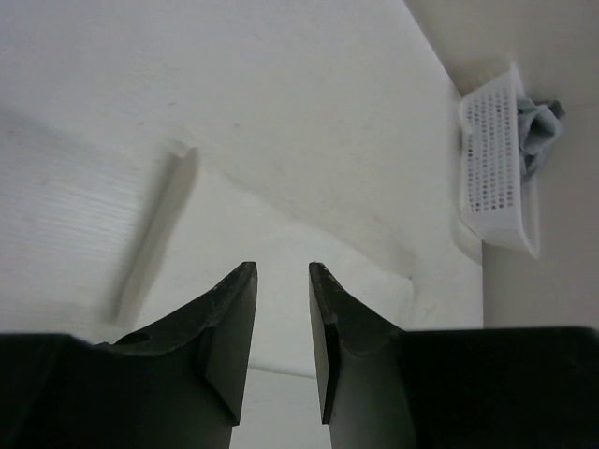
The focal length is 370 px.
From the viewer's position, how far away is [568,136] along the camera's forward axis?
0.800 meters

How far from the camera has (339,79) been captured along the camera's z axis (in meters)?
0.401

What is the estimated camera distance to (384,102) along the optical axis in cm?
48.3

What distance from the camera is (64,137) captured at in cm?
18.9

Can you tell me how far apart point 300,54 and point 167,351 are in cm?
34.8

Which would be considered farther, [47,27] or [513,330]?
[47,27]

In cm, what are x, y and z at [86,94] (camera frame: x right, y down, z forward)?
(-11.3, -7.4, 19.9)

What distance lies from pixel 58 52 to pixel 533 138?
0.880 metres

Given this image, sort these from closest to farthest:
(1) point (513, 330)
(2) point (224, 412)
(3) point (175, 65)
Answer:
(1) point (513, 330) → (2) point (224, 412) → (3) point (175, 65)

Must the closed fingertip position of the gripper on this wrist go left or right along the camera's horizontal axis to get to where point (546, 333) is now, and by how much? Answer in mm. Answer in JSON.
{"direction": "right", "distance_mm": 29}

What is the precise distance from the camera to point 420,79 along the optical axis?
0.591 metres

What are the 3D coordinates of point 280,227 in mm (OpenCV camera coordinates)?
(-10, -2, 310)

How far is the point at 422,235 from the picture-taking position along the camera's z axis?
0.547 m

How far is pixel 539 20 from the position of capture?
0.609 metres

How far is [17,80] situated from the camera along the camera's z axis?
175 millimetres

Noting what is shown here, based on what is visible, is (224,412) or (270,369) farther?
(270,369)

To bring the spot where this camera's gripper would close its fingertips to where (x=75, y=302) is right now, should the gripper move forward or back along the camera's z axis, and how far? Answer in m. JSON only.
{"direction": "forward", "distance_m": 0.038}

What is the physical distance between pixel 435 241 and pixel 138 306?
494 mm

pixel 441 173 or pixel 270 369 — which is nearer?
pixel 270 369

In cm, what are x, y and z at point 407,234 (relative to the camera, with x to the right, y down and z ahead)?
(16.0, 0.6, 50.7)

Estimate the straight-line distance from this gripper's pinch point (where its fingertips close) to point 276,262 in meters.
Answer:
0.154

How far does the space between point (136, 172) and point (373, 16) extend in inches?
16.30

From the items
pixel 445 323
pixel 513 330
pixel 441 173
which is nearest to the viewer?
pixel 513 330

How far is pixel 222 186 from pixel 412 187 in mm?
350

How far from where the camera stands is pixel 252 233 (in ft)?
0.934

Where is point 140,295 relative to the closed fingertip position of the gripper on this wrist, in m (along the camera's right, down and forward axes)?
(-0.084, 0.022, 0.064)

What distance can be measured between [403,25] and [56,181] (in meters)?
0.553
